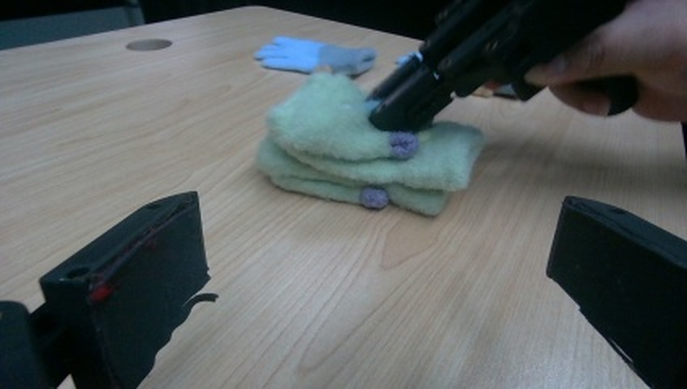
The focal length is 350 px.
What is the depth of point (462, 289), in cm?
15.6
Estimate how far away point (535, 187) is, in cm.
22.0
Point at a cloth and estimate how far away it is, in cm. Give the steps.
Location: (294, 54)
Opposite edges: (258, 50), (373, 63)
Apparent span = sqrt((373 - 258)^2 + (63 - 50)^2) = 116 px
True span ≈ 12.9 cm
Depth = focal length * true span / apparent span = 350 * 12.9 / 116 = 38.9 cm
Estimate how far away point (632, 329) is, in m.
0.070
